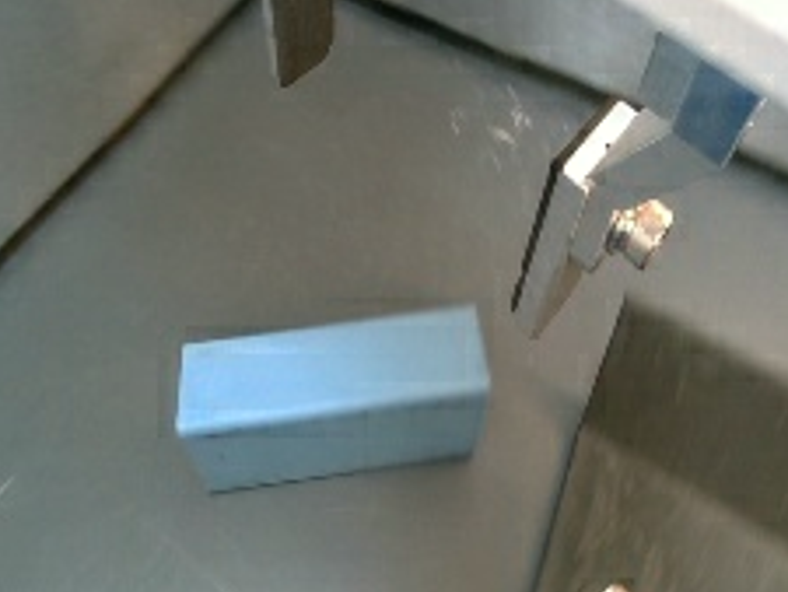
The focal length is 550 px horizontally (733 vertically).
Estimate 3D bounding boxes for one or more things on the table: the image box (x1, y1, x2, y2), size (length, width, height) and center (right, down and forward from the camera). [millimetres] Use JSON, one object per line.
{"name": "blue rectangular block", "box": [175, 308, 490, 490], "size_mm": [98, 25, 40], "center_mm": [-20, 28, 196]}

